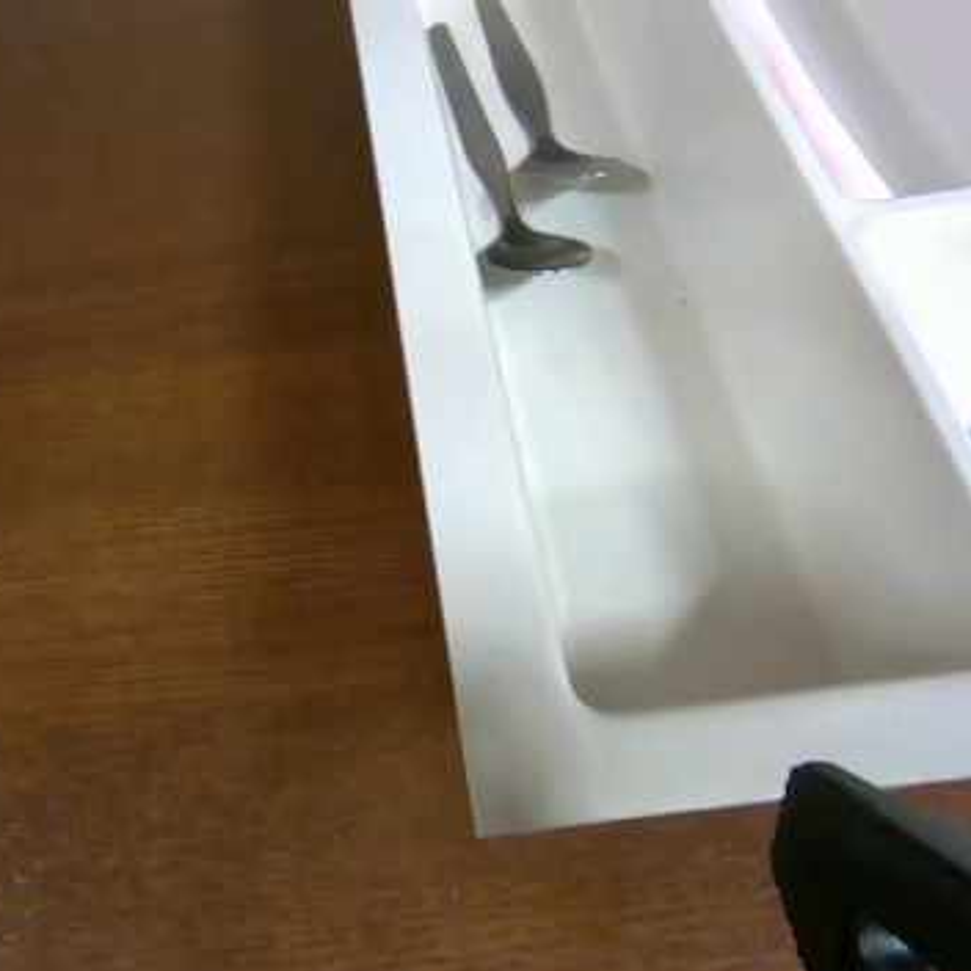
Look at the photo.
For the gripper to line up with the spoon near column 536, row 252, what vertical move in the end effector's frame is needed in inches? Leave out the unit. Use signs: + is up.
+0.9
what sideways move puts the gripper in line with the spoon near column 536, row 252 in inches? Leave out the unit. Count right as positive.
+1.9
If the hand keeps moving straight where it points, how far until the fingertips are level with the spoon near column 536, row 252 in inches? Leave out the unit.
7.2
